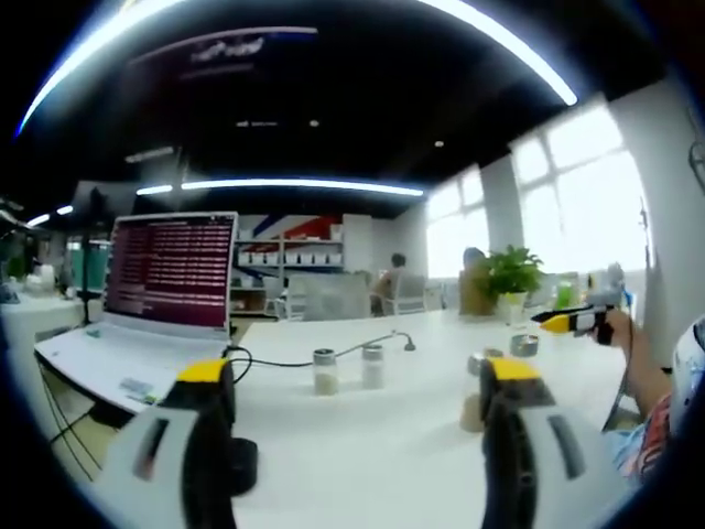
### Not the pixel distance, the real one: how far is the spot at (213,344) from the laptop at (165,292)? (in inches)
5.7 in

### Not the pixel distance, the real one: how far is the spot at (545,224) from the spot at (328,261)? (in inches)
171.3 in

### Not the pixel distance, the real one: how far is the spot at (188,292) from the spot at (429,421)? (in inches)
18.5 in

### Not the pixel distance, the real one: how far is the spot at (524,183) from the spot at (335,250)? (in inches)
163.4 in

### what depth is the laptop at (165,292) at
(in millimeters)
319 mm

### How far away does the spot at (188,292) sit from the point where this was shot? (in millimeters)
336 mm

